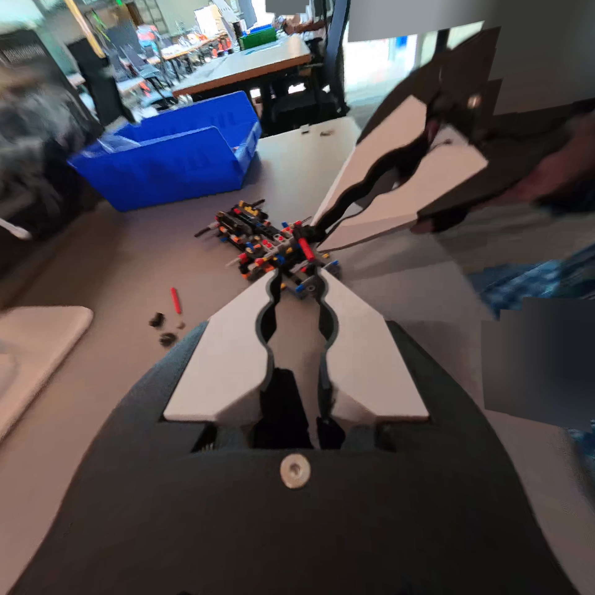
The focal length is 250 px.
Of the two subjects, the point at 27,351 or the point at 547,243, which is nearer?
the point at 27,351

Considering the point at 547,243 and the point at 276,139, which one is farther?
the point at 547,243

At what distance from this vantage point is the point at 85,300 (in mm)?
335

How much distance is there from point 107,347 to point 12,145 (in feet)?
1.46

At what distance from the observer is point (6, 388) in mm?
261

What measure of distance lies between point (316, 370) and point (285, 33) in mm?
3126

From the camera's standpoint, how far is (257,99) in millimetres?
2257

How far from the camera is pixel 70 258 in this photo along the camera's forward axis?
42.0 centimetres

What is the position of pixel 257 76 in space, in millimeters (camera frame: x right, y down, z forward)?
(-213, -1194, 1346)

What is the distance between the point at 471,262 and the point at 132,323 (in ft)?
4.48

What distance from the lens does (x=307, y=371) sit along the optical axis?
0.677 feet

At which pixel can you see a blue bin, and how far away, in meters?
(174, 161), 0.410 meters

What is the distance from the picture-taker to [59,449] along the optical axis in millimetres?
209

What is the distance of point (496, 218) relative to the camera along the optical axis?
1.33 metres

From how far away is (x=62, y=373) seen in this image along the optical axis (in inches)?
10.33

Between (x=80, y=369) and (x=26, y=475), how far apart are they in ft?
0.30

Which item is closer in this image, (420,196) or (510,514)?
(510,514)

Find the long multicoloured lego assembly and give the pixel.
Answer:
[254,235]

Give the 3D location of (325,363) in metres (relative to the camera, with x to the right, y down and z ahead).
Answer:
(0.009, 0.020, 0.077)

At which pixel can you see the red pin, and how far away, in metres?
(304,248), 0.167 metres
